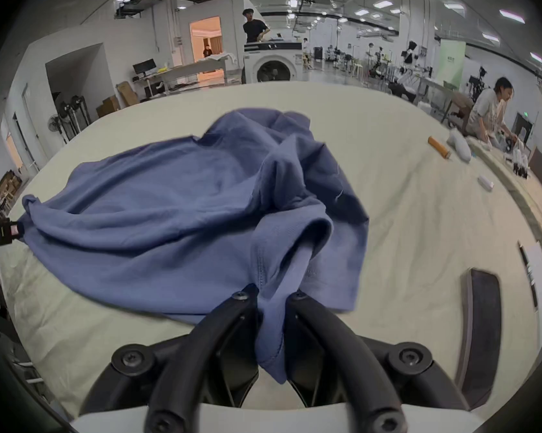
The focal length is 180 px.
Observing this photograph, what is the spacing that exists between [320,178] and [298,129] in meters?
0.100

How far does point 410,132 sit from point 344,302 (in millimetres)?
462

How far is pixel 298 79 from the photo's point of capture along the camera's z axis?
150.5 cm

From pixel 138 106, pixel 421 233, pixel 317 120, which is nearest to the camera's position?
pixel 421 233

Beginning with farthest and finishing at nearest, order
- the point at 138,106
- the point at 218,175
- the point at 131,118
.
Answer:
the point at 138,106
the point at 131,118
the point at 218,175

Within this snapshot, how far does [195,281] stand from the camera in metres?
0.180

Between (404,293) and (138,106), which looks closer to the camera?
(404,293)

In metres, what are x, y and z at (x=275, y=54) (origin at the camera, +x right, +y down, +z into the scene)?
(0.028, -1.555, 1.304)

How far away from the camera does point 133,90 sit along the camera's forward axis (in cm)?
356.0

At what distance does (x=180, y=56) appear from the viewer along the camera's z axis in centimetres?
413.7

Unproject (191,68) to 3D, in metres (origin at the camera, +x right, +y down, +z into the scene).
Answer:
(-0.816, -1.467, 1.331)

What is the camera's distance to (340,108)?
42.4 centimetres

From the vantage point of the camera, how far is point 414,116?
0.453 m

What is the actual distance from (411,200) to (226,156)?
0.946 ft

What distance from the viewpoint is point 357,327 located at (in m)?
0.122

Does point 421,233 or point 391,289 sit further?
point 421,233

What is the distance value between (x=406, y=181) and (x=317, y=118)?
24.0cm

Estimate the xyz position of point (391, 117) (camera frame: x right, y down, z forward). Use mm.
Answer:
(356, -287, 409)

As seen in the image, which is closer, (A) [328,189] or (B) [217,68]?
(A) [328,189]

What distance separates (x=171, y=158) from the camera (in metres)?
0.271

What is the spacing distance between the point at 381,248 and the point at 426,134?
17.82 inches

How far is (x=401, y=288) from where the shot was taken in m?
0.136

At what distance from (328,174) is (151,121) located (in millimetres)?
575
